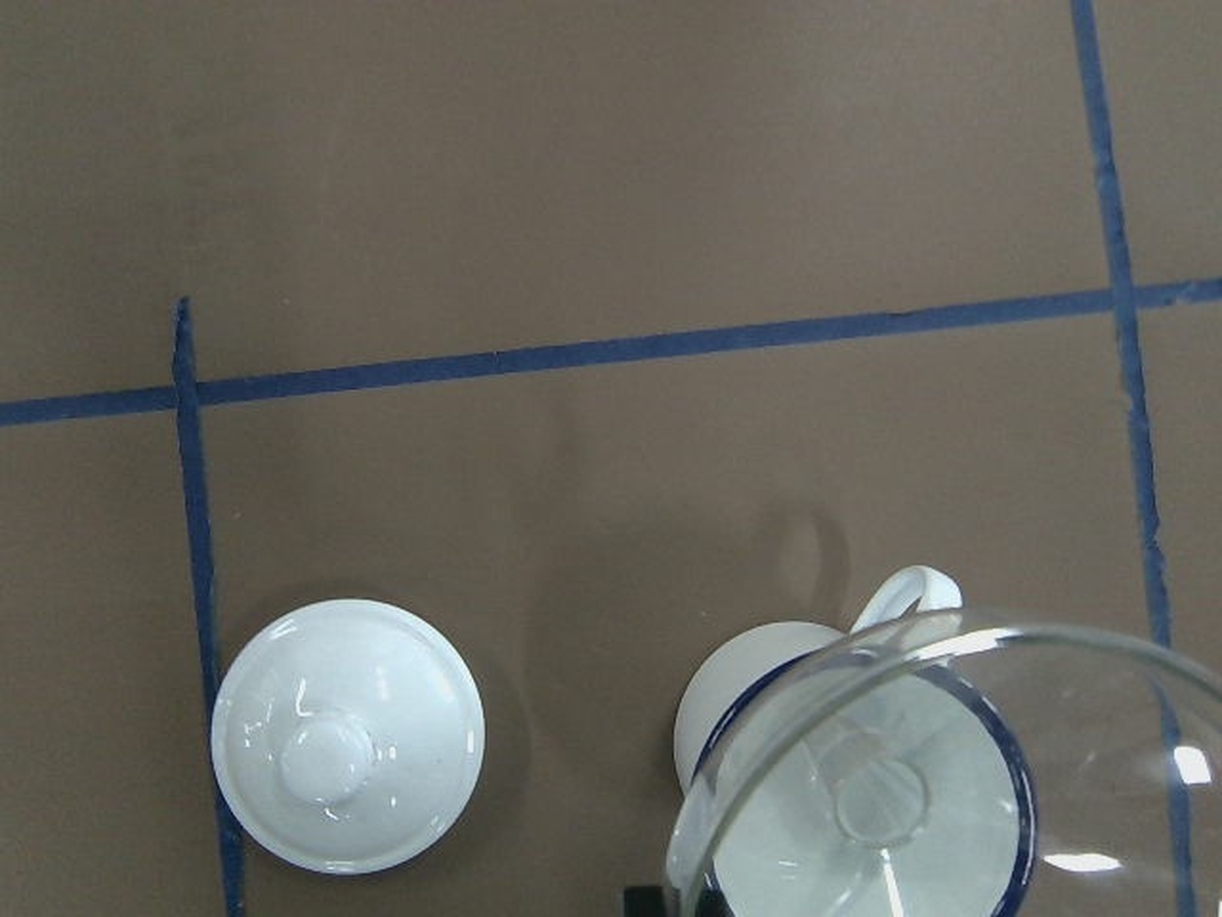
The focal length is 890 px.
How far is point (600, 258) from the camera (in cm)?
37.2
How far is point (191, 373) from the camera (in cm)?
36.4
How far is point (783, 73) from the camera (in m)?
0.377
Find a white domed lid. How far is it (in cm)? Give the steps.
Position in the image: (350, 711)
Edge pixels: (212, 736), (484, 736)
Size in pixels = 484 − 212 = 272 px
True size ≈ 10.3 cm
Depth = focal length × true size ÷ size in pixels = 890 × 10.3 ÷ 272 = 33.7 cm
